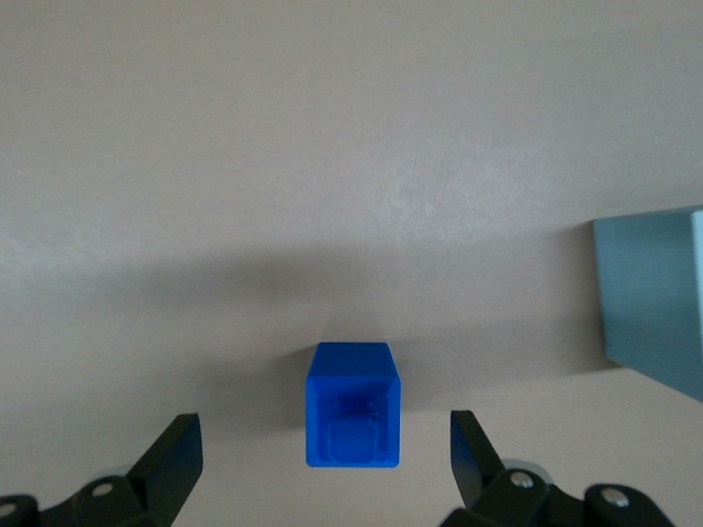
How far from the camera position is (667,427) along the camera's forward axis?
0.904 ft

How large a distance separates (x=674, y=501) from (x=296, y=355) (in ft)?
0.883

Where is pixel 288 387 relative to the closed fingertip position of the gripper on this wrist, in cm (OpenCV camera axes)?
(-3.4, 2.6, 11.7)

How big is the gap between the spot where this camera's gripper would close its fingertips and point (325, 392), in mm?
49

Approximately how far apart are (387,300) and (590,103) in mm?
177

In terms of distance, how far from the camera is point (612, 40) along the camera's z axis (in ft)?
0.851

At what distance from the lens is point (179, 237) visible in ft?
0.868

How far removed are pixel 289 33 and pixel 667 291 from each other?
0.831ft

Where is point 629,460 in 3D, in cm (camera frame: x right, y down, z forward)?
(18.1, 13.0, 27.7)

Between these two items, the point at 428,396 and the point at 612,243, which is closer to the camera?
the point at 612,243

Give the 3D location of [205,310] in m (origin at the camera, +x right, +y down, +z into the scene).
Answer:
(-0.095, 0.029, 0.268)

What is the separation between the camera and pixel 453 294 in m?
0.269

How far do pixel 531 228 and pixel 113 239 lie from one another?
0.263 metres

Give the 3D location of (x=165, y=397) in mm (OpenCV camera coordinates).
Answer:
(-123, 86, 271)

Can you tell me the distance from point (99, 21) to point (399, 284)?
0.803ft

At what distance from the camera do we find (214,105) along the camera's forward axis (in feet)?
0.852

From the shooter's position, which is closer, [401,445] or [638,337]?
[638,337]

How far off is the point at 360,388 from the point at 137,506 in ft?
0.406

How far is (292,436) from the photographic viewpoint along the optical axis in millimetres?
274

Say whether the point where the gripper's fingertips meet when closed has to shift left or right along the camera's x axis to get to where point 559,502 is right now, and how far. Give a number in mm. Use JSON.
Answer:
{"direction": "right", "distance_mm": 55}

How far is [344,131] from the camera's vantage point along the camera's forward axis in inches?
10.29

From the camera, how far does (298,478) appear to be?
0.275m

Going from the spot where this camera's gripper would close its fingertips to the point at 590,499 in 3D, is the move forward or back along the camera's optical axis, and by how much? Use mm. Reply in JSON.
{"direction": "back", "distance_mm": 66}

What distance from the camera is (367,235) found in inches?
10.47
